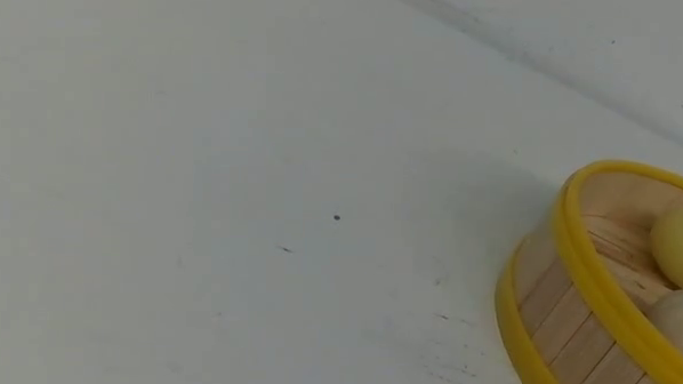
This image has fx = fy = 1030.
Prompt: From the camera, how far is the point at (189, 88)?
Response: Roughly 54.0 cm.

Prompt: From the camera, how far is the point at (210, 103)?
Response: Roughly 53.7 cm.

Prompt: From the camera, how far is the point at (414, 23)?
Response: Roughly 77.0 cm.

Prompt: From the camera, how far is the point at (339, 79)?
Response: Roughly 63.0 cm.

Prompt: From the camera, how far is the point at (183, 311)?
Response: Roughly 40.5 cm.

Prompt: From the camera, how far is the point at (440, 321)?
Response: Roughly 47.8 cm.

